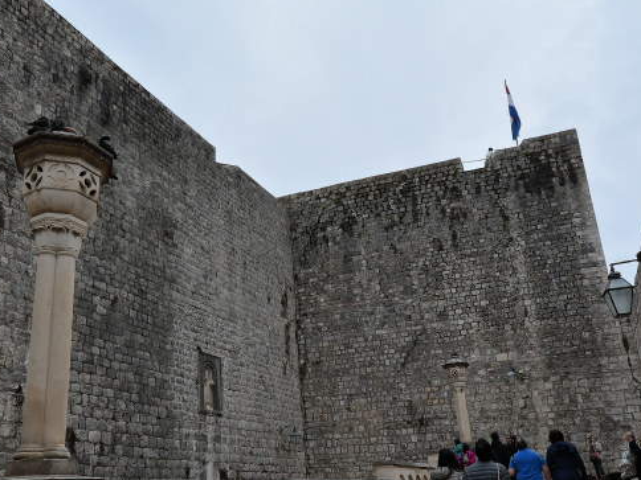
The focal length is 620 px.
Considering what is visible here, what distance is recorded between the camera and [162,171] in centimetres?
1489

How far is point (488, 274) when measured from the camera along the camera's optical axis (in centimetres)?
1937

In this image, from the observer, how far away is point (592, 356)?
57.2 feet

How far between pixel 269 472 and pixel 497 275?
29.6 feet

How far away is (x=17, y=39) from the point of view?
37.0 feet

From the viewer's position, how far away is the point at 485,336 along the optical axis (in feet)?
61.4

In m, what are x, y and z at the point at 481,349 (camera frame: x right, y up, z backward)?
(4.75, -3.33, -18.57)

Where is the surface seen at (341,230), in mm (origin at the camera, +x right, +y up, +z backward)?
(648, 242, -21516)

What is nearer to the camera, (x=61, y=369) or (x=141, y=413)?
(x=61, y=369)

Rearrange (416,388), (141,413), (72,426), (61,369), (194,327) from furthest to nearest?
(416,388)
(194,327)
(141,413)
(72,426)
(61,369)

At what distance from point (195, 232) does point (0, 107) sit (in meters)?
6.13

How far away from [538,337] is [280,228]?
29.3ft

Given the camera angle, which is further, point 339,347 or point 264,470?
point 339,347

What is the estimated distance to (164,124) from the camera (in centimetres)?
1533

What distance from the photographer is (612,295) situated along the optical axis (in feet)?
26.4

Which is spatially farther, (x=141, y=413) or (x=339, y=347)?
(x=339, y=347)

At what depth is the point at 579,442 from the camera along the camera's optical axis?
16624 mm

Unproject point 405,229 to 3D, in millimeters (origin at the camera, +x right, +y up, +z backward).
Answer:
(2765, 267, -20901)

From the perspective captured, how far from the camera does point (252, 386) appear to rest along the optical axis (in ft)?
56.0

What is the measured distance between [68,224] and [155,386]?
9196 mm

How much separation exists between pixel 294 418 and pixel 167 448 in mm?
6811

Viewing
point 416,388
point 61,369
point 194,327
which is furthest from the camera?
point 416,388

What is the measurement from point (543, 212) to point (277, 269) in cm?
836
